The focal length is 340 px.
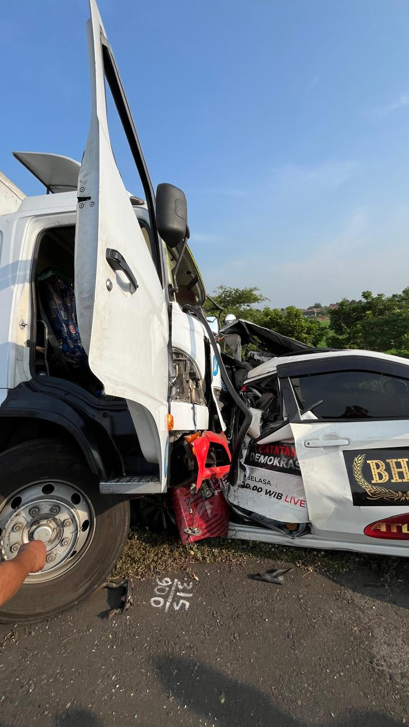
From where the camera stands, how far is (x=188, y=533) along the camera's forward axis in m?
2.47

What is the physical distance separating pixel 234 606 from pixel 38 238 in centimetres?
267

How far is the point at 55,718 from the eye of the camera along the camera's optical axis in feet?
5.13

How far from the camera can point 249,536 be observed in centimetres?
256

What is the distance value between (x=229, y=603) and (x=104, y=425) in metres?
1.39

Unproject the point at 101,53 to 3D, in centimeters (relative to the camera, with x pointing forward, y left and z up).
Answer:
(144, 44, 132)

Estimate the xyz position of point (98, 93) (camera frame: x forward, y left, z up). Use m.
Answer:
(1.38, 0.43, 1.10)

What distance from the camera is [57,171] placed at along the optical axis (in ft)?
8.13

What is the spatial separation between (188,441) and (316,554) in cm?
138

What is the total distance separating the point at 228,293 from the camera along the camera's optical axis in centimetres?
1630

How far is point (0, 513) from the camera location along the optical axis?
81.5 inches

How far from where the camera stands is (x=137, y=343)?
64.0 inches

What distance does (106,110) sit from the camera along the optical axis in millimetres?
1496

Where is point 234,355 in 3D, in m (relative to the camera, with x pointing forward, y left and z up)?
(3.71, -0.33, 0.09)

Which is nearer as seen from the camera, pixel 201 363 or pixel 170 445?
pixel 170 445

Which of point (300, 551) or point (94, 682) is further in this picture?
point (300, 551)

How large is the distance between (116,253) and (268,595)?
2.26 meters

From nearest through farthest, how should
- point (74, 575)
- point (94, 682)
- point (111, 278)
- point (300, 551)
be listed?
point (111, 278), point (94, 682), point (74, 575), point (300, 551)

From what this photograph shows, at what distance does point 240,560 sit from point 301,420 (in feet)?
3.69

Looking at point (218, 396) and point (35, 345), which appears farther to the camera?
point (218, 396)

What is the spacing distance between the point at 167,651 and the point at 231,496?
1033 mm

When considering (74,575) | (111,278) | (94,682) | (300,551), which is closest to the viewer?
(111,278)

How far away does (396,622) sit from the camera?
2006 millimetres
